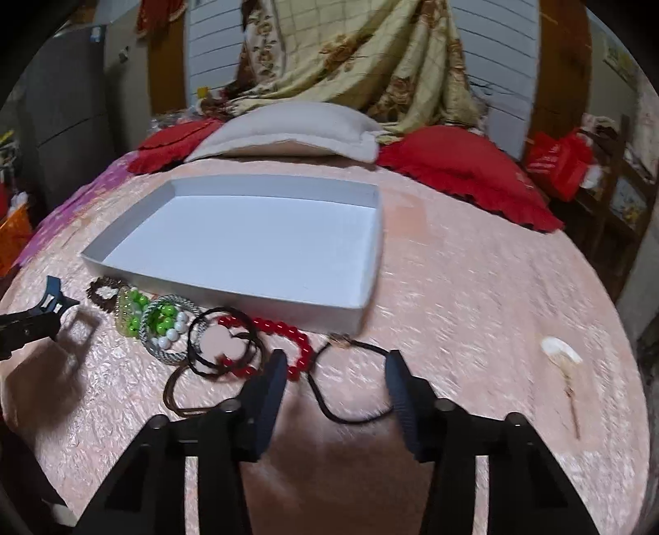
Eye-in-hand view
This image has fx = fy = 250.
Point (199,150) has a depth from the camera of 45.1 centimeters.
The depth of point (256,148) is 42.9 centimeters.
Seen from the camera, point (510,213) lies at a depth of 33.2 centimeters.
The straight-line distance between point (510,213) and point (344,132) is 32.0 centimeters.
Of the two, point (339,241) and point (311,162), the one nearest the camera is point (339,241).
